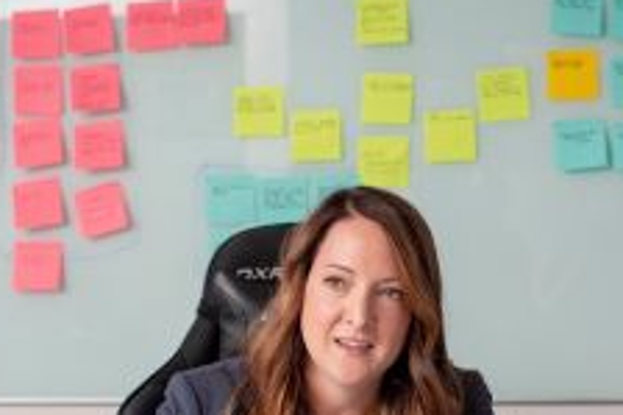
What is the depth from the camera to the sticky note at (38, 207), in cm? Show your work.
Edge pixels: (12, 204), (65, 204)
Real size parallel to the image plane ≈ 11.6 cm
Size in pixels = 65 - 12 = 53 px
Focal length ≈ 1610 px
Depth = focal length · real size / size in pixels = 1610 · 11.6 / 53 = 352.4 cm
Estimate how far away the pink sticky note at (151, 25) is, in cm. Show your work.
Edge pixels: (125, 25), (176, 25)
Real size parallel to the image plane ≈ 11.0 cm
Size in pixels = 176 - 125 = 51 px
Depth = focal length · real size / size in pixels = 1610 · 11.0 / 51 = 347.3 cm
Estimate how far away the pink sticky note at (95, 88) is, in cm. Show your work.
Edge pixels: (68, 88), (122, 88)
Real size parallel to the image plane ≈ 11.8 cm
Size in pixels = 122 - 68 = 54 px
Depth = focal length · real size / size in pixels = 1610 · 11.8 / 54 = 351.8 cm
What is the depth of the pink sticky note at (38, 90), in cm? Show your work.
Edge pixels: (38, 64), (38, 116)
Real size parallel to the image plane ≈ 11.3 cm
Size in pixels = 116 - 64 = 52 px
Depth = focal length · real size / size in pixels = 1610 · 11.3 / 52 = 349.9 cm
